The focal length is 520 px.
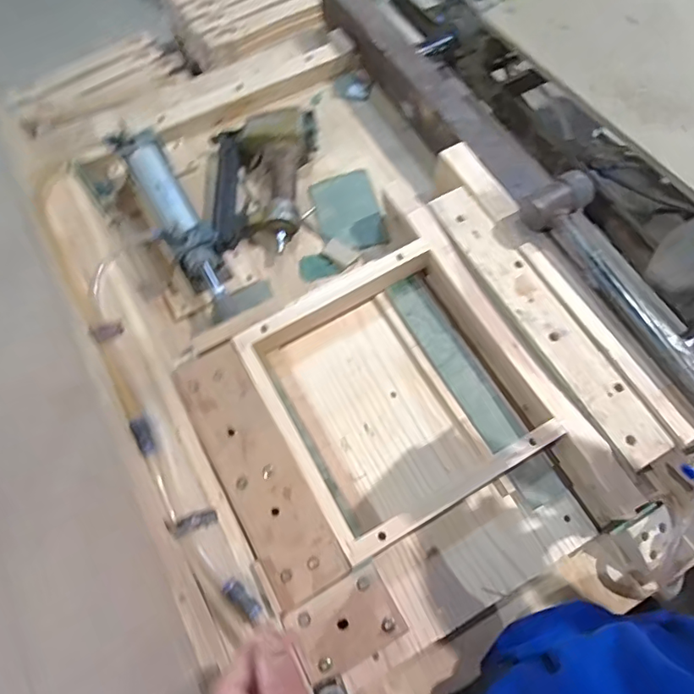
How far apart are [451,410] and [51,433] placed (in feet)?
1.40

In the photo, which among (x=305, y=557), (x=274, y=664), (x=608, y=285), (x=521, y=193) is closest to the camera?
(x=274, y=664)

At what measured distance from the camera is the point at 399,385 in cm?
64.3

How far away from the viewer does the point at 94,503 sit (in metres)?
0.46

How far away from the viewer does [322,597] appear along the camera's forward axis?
496 millimetres

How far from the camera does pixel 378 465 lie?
1.996ft

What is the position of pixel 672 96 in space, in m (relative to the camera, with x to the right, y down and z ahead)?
(0.427, -0.328, 0.680)

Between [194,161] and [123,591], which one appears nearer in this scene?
[123,591]

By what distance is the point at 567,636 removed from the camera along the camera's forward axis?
0.42m

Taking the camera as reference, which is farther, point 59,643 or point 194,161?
point 194,161

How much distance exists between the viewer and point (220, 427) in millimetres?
569

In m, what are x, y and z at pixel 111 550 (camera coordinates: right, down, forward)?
(-0.202, 0.175, 0.444)

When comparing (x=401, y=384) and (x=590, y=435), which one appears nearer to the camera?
(x=590, y=435)

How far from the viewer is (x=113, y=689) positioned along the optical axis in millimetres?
405

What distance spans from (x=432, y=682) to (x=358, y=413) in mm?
294

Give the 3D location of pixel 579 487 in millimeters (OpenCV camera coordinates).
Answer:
(271, 163, 604)

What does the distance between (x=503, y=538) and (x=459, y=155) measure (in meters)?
0.49

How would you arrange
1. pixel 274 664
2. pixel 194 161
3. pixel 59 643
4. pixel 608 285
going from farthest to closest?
pixel 194 161
pixel 608 285
pixel 59 643
pixel 274 664

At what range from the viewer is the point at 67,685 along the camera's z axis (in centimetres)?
40.5

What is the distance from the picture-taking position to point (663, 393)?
1.861 feet

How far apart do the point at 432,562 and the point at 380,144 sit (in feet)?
2.06

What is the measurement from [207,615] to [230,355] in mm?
268

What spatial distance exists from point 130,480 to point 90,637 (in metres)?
0.13
